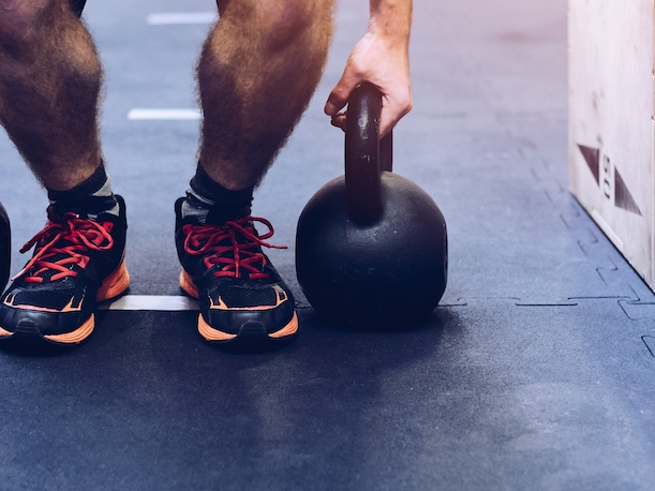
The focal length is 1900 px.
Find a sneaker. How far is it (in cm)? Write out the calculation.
Location: (63, 281)
Endpoints: (12, 343), (124, 201)
Span in the image = √((124 − 12)² + (343 − 201)²) = 181 px
Physical span ≈ 21.6 cm
Distance from the camera = focal length × physical span / span in the image = 1900 × 21.6 / 181 = 226.7 cm
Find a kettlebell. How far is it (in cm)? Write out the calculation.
Location: (370, 234)
Endpoints: (359, 85), (377, 329)
Span in the image = √((377 − 359)² + (329 − 85)²) = 245 px
Physical span ≈ 28.8 cm
Distance from the camera = focal length × physical span / span in the image = 1900 × 28.8 / 245 = 223.3 cm
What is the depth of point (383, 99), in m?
2.233
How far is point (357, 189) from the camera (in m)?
2.207
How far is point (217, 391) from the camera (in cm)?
211.4
